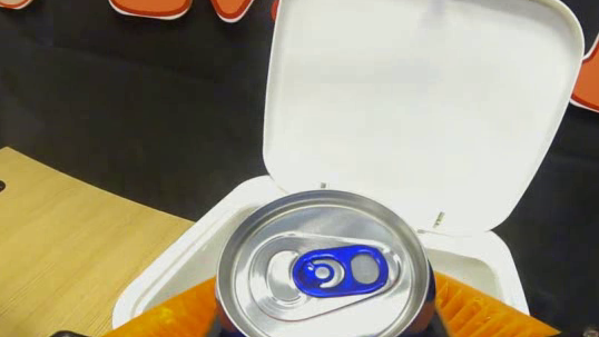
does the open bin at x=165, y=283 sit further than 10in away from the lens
no
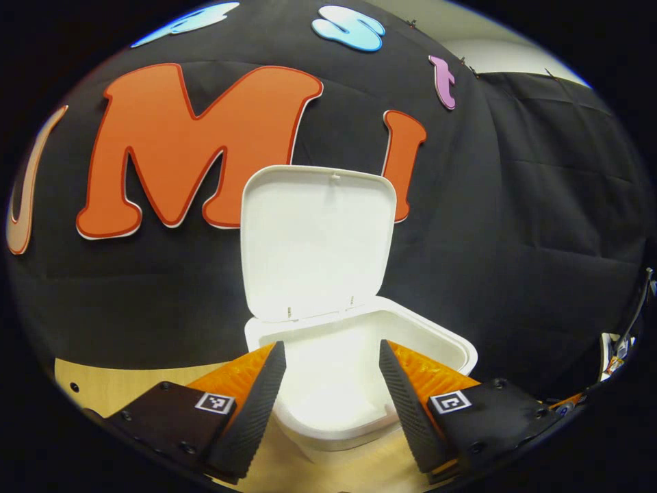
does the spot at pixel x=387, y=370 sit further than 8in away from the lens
no
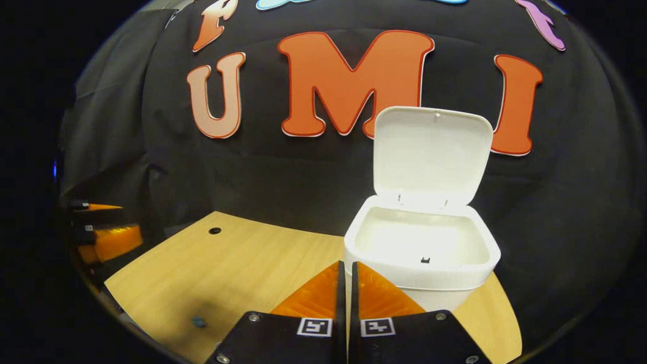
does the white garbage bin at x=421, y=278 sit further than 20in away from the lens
no
